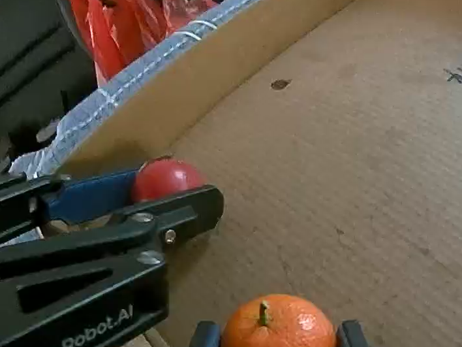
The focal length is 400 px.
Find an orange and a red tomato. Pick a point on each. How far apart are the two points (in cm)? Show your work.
Orange: pixel (278, 343), depth ≈ 10.2 cm
Red tomato: pixel (162, 178), depth ≈ 15.8 cm
Difference in the image plane ≈ 6.9 cm
Depth difference = 15.8 − 10.2 = 5.6 cm
Distance = √(difference in the image plane² + depth difference²) = √(6.9² + 5.6²) = 8.9 cm
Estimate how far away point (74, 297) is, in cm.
8.2
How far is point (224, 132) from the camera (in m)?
0.203
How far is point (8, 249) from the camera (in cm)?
9.3
